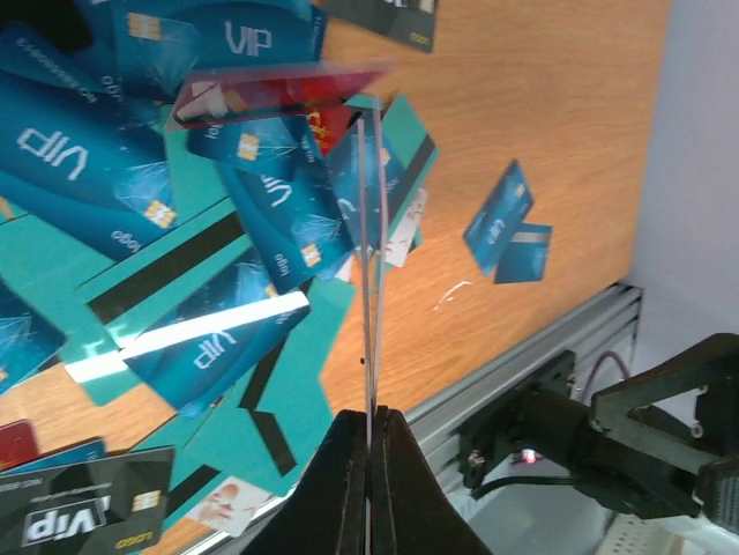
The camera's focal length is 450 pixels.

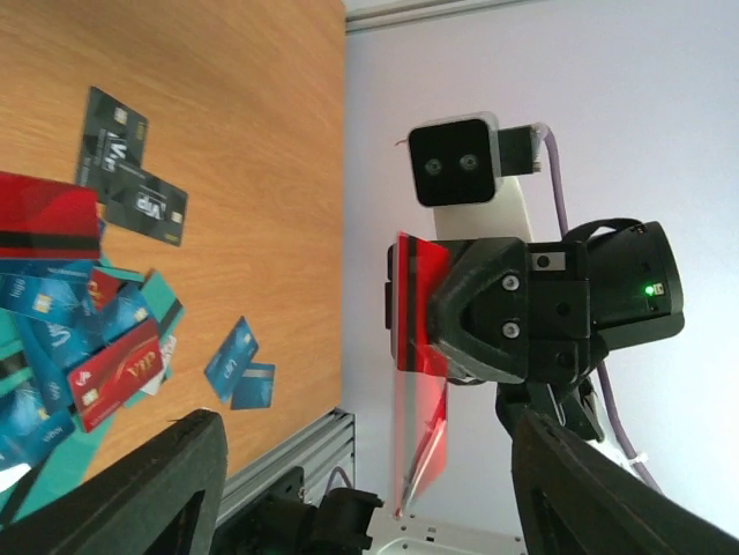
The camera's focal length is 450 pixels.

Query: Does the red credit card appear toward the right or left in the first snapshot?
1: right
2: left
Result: 2
